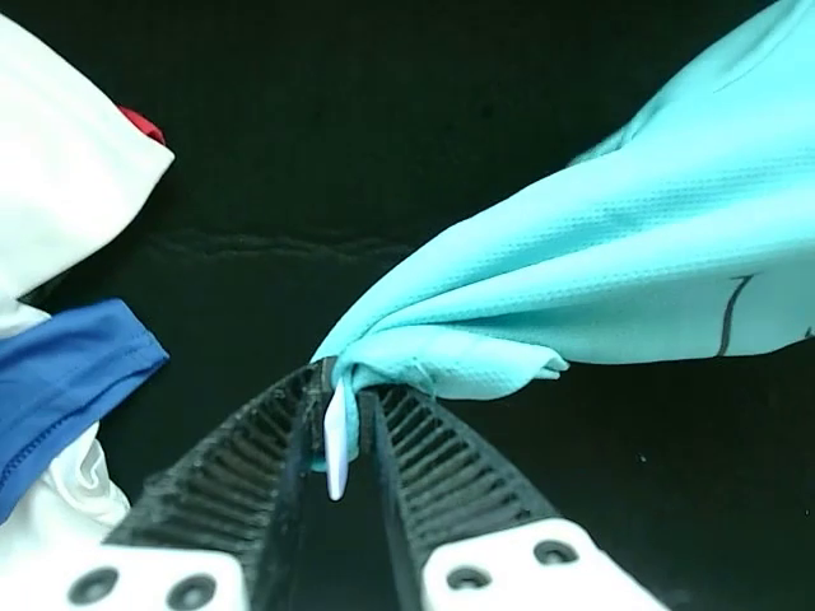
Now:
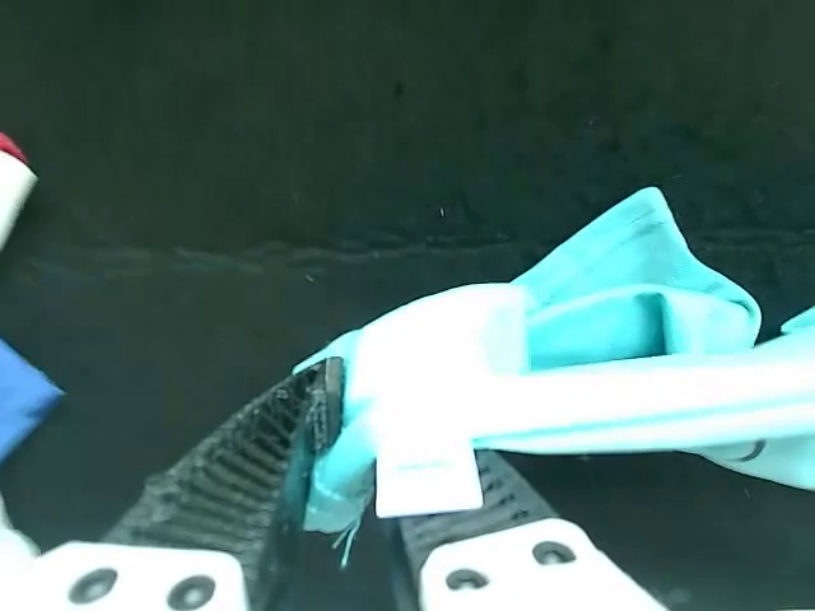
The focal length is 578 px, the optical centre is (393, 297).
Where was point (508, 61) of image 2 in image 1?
[587, 94]
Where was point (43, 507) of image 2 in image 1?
[135, 460]
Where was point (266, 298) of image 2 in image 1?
[356, 285]
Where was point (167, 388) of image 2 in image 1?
[260, 359]
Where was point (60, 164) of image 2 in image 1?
[191, 156]
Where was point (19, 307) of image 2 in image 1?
[140, 276]
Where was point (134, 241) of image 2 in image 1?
[246, 226]
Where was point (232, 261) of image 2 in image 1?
[329, 250]
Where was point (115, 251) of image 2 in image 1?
[229, 234]
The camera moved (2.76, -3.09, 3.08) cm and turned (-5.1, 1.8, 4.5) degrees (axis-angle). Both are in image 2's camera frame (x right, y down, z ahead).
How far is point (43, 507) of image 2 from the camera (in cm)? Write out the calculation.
Same point in image 1: (135, 460)
Lens distortion: small
With the camera's turn undone = (135, 460) rotated by (5.1, -1.8, -4.5) degrees = (131, 428)
Disparity in x = 131 - 43 = 88 px
Pixels from centre = 131 - 393 = -262 px
Depth = (focal length × move right - pixels from centre × move ahead) / disparity = (578 × 2.76 - (-262) × 3.08) / 88 = (1595.28 - (-806.96)) / 88 = 2402.24 / 88 = 27.3 cm
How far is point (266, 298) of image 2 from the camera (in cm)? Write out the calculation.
Same point in image 1: (356, 285)
Lens distortion: small
With the camera's turn undone = (356, 285) rotated by (5.1, -1.8, -4.5) degrees = (335, 237)
Disparity in x = 335 - 266 = 69 px
Pixels from centre = 335 - 393 = -58 px
Depth = (focal length × move right - pixels from centre × move ahead) / disparity = (578 × 2.76 - (-58) × 3.08) / 69 = (1595.28 - (-178.64)) / 69 = 1773.92 / 69 = 25.7 cm
